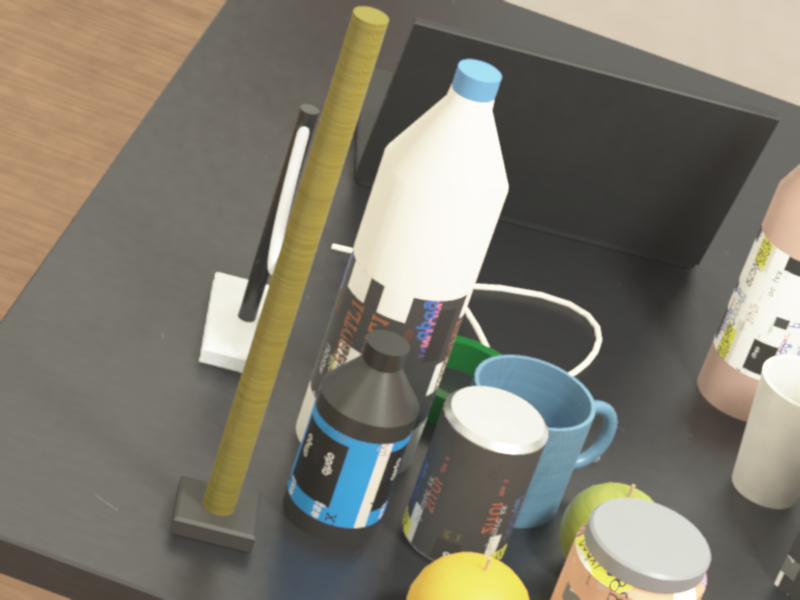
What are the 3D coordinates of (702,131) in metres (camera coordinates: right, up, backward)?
(0.247, 0.138, -2.119)

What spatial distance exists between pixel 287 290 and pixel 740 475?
483 mm

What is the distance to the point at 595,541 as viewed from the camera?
1.651 meters

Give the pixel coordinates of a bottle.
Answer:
[422, 240]

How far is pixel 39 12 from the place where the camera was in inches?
168.38

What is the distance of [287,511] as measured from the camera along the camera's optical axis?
1.781m

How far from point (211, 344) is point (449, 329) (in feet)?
0.673

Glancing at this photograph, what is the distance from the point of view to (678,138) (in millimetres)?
2128

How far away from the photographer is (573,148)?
2148 millimetres

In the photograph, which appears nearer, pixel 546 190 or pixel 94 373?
pixel 94 373

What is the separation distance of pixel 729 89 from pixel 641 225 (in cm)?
42.7

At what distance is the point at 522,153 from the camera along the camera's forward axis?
215.9 cm

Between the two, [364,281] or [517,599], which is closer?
[517,599]

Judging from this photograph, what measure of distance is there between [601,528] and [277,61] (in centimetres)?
82.4

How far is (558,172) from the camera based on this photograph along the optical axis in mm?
2172

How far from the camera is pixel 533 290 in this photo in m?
2.141

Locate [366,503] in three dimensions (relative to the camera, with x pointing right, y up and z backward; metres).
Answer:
(-0.023, -0.138, -1.757)

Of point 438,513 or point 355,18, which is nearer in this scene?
point 355,18
